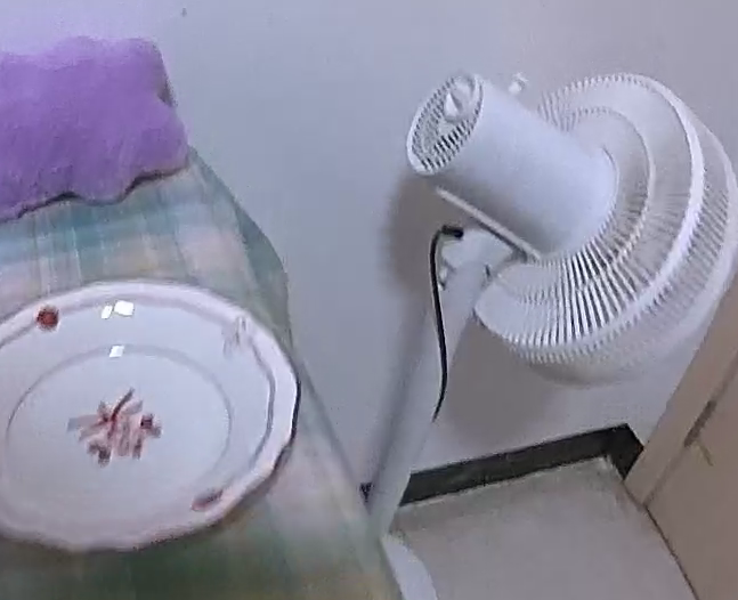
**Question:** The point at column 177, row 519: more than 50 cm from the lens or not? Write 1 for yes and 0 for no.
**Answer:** 0

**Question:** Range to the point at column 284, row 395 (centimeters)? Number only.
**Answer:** 33

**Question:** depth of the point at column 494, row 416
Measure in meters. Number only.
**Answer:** 1.12

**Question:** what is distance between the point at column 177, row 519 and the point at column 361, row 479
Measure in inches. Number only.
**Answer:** 32

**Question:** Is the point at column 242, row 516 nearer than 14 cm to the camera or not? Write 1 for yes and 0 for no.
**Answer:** 0

